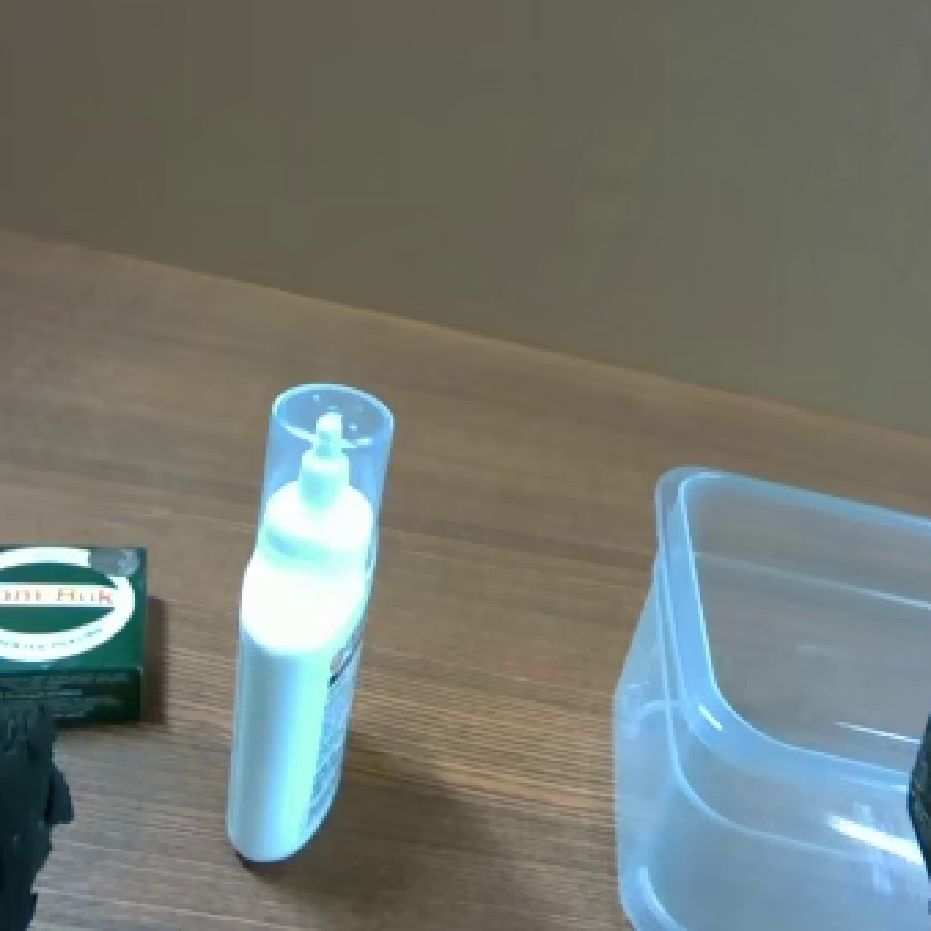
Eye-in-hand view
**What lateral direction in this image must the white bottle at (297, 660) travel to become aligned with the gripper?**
Right.

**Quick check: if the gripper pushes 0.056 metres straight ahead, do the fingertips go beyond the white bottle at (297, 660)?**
No.

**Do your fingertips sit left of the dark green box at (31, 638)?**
No.

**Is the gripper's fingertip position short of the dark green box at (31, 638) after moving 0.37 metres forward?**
No.

